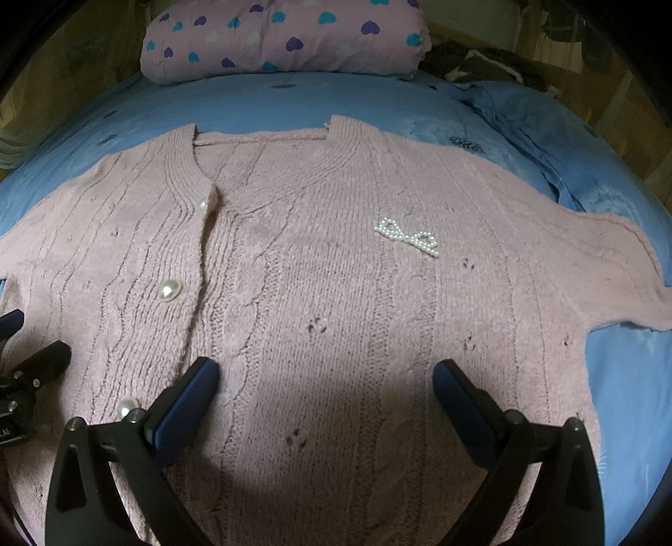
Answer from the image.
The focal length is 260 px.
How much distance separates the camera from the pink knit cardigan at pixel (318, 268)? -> Relative to the camera, the pink knit cardigan at pixel (318, 268) sits at a depth of 4.8 in.
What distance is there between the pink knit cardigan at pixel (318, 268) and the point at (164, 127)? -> The estimated distance from the point at (164, 127) to the pink knit cardigan at pixel (318, 268) is 14.2 in.
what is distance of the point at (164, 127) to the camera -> The camera's distance to the point at (164, 127) comes out to 10.7 in.
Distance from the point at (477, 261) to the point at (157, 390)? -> In the real scene, the point at (157, 390) and the point at (477, 261) are separated by 6.6 in, point to point.
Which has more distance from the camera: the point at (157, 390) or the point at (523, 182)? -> Looking at the point at (523, 182) and the point at (157, 390), the one further back is the point at (523, 182).
